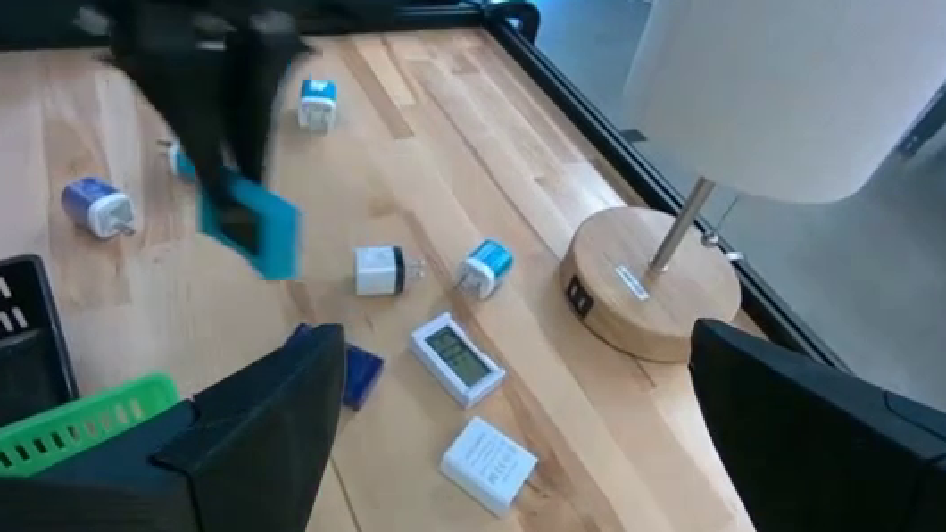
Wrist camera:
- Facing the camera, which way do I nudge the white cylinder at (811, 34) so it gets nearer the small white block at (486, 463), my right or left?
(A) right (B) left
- A
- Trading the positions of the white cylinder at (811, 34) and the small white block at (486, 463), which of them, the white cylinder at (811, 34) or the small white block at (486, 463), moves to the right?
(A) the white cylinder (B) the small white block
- B
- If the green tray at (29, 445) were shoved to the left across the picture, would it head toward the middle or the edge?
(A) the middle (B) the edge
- B
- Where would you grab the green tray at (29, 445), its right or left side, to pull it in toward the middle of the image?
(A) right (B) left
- A
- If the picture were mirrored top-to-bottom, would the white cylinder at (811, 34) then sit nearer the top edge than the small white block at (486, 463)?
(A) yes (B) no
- B
